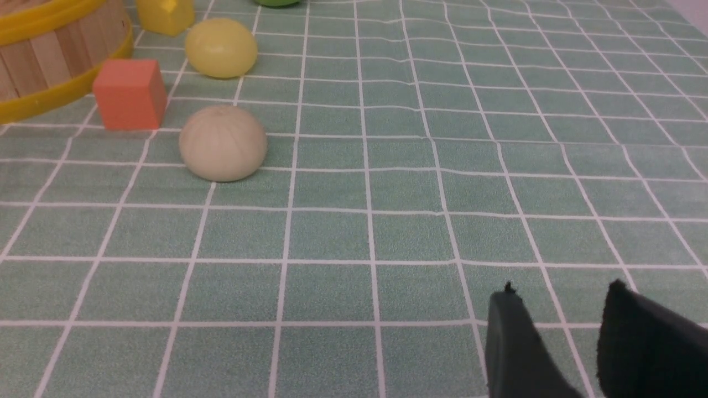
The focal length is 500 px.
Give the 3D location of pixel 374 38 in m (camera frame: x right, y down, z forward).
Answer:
(0.009, -0.163, 0.481)

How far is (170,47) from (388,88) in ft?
0.648

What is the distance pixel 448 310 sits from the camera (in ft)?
0.831

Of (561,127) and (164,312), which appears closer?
(164,312)

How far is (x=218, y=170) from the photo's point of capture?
0.304 m

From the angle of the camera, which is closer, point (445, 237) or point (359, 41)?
point (445, 237)

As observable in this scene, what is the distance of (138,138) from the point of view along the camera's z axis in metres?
0.345

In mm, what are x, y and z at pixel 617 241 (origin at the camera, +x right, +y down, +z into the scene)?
(149, 19, 296)

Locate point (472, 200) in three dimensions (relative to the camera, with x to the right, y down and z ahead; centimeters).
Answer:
(6.8, -0.5, 31.7)

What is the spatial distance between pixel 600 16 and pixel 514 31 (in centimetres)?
11.7

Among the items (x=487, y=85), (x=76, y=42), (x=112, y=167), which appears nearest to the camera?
(x=112, y=167)

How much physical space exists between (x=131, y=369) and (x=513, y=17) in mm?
493

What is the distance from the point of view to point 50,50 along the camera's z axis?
0.341 metres

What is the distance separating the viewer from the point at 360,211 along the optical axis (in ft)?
1.000

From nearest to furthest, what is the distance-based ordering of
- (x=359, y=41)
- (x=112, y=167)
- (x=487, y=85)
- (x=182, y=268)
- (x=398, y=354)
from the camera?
1. (x=398, y=354)
2. (x=182, y=268)
3. (x=112, y=167)
4. (x=487, y=85)
5. (x=359, y=41)

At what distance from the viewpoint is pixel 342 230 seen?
0.292 m

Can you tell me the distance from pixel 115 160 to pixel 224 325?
0.508ft

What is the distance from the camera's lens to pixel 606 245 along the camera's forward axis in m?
0.294

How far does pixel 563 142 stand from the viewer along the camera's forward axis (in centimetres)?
37.0

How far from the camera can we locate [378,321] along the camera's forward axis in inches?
9.72

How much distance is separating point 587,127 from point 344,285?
0.799 ft

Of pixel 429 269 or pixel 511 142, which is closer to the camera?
pixel 429 269
